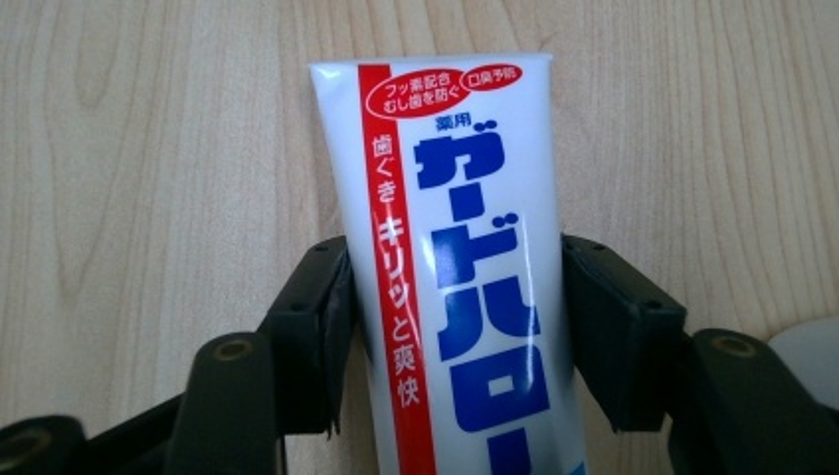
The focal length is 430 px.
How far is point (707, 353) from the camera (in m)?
0.06
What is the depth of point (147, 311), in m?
0.10
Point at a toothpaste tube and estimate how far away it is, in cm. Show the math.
Pixel: (466, 276)
Endpoints: (357, 276), (560, 259)
Size in the image = √((560 − 357)² + (276 − 259)²) = 204 px
Real size ≈ 3.8 cm
Depth = focal length × real size ÷ size in the image = 430 × 3.8 ÷ 204 = 8.0 cm
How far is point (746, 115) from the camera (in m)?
0.12
